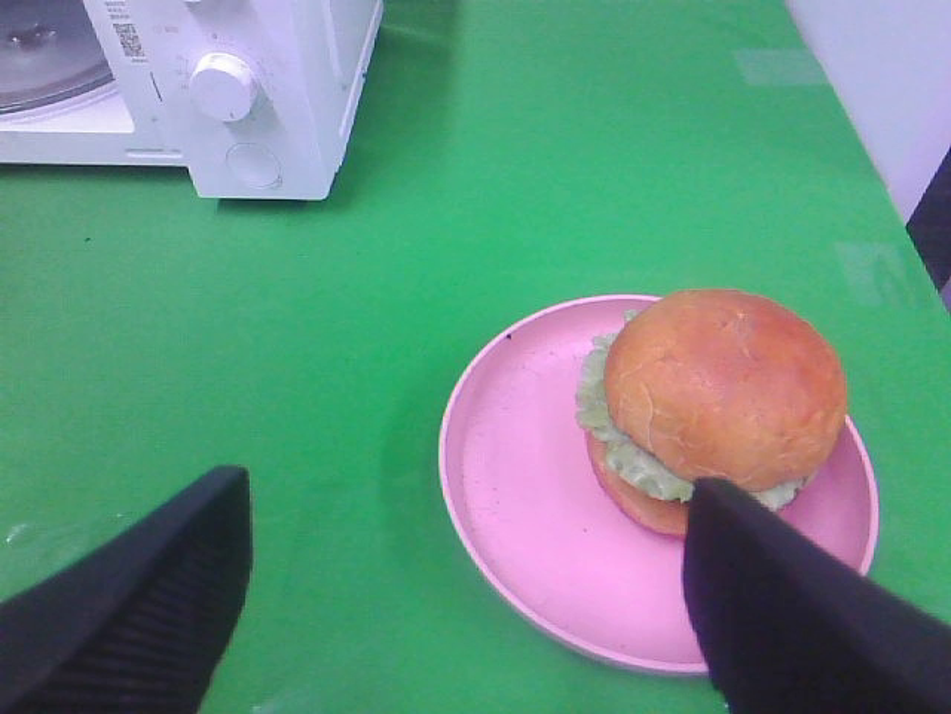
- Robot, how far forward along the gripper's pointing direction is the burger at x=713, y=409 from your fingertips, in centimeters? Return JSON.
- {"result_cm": 17.4}
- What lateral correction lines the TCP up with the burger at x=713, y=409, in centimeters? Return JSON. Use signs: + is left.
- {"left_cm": -9.5}
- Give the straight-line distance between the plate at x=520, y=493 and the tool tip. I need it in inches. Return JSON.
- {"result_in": 10.2}
